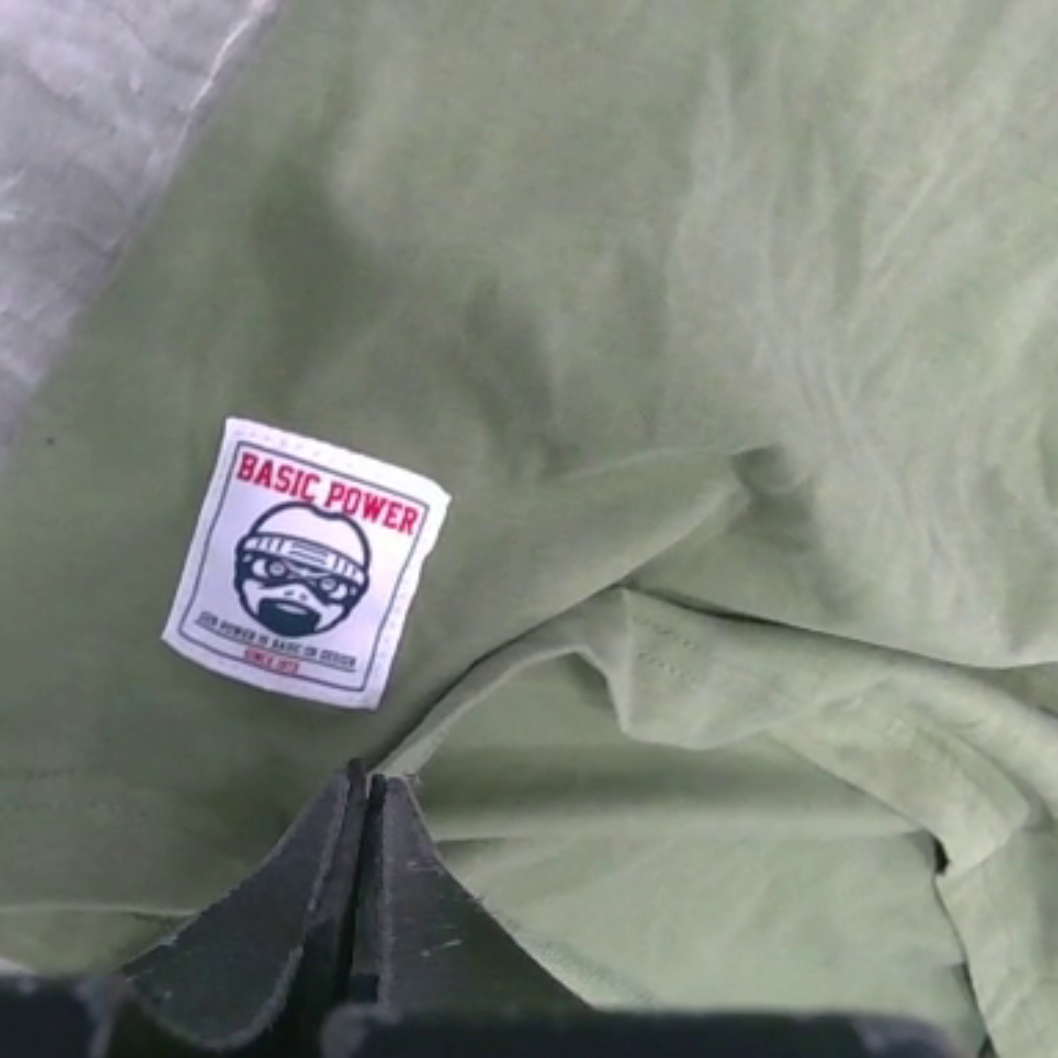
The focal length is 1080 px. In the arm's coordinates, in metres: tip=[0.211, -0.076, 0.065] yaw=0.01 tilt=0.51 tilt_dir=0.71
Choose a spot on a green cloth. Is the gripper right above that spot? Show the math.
Green cloth: pixel (825, 345)
Spot straight below the gripper: (277, 639)
Gap right in the image ≈ 0.106 m
Gap up in the image ≈ 0.041 m
Image right, in the arm's axes = (cos(yaw), sin(yaw)) = (cos(0.01), sin(0.01)) = (1.000, 0.010)
Image up, in the arm's axes = (-sin(yaw), cos(yaw)) = (-0.010, 1.000)
Move = gap right × image right + gap up × image up = 0.106 × (1.000, 0.010) + 0.041 × (-0.010, 1.000) = (0.106, 0.042) m
Target = tip + move = (0.211, -0.076) + (0.106, 0.042) = (0.317, -0.034) m
Length of the move = √(0.106² + 0.042²) = 0.114 m
Lined up (within 0.02 m)? 0.114 ≥ 0.02, so no
